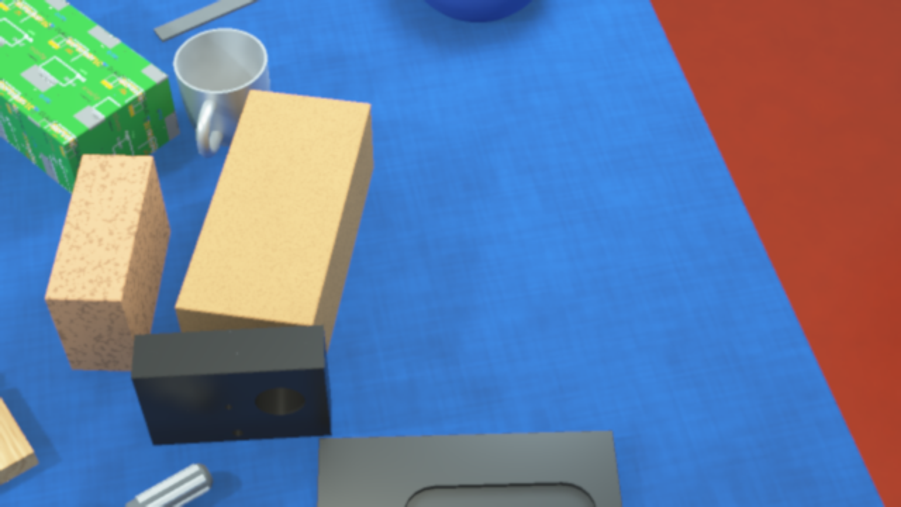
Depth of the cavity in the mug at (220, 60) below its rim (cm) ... 6.3
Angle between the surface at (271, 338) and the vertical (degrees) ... 90
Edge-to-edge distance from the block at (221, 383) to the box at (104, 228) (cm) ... 2.9
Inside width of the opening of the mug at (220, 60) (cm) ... 7.0
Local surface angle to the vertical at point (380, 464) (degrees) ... 90
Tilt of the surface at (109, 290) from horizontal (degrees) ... 0
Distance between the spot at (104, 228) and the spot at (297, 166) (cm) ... 14.6
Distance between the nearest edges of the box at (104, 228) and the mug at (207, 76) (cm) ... 5.7
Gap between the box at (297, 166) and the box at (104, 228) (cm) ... 3.3
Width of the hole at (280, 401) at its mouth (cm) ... 3.3
